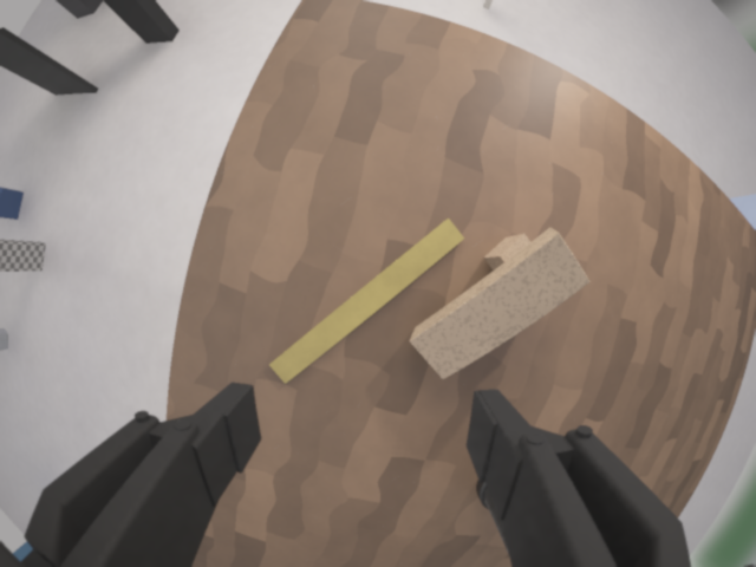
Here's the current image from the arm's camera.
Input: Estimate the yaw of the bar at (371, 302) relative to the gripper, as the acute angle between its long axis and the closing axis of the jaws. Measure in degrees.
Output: approximately 40°
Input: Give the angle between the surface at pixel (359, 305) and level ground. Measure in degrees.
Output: approximately 0°
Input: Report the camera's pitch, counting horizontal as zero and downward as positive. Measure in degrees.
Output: approximately 87°
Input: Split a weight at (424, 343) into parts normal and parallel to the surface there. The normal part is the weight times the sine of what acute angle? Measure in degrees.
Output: approximately 66°
